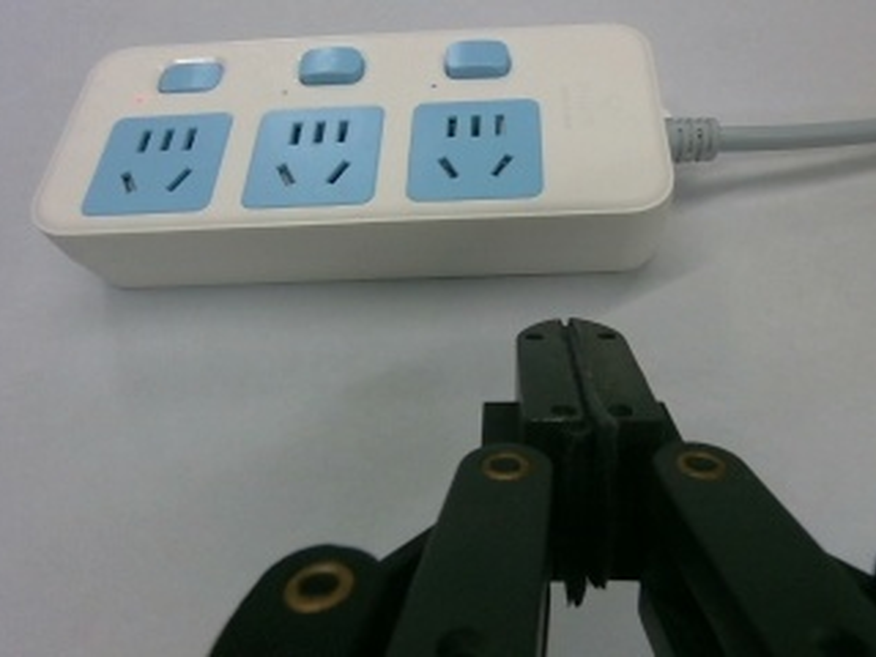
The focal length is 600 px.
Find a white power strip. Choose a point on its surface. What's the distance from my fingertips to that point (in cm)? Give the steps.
Where the fingertips would meet: at (568, 368), depth: about 11.4 cm
White power strip: at (349, 151), depth: about 15.6 cm
Forward = object depth - fingertip depth = 15.6 - 11.4 = 4.2 cm
Right of the fingertips: about -5.4 cm
Down from the fingertips: about -5.4 cm
Total distance = sqrt(forward^2 + right^2 + down^2) = sqrt(4.2^2 + (-5.4)^2 + (-5.4)^2) = 8.7 cm
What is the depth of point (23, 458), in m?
0.152
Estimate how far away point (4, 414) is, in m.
0.158
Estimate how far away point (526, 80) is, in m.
0.165
